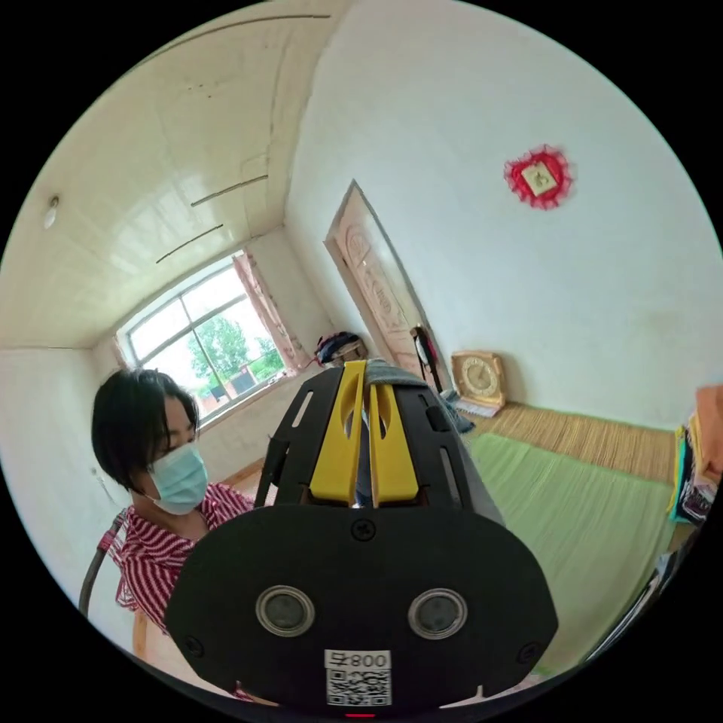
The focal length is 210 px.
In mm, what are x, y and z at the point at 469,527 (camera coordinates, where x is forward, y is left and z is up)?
(44, -28, -43)

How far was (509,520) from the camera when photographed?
0.637 metres

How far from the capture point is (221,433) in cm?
328.0

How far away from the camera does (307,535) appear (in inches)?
1.68

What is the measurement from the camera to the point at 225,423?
3.316 m

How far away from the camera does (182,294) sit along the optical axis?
117.03 inches

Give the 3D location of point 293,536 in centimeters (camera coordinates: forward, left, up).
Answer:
(4.2, 1.8, -4.3)

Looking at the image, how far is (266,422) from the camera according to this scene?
140.82 inches

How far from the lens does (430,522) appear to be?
0.151ft

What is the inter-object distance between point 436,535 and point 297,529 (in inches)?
1.42

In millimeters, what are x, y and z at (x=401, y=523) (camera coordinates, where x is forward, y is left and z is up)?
(46, -9, -40)

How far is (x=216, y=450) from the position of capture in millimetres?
3242

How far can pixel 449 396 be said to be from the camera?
1632 mm
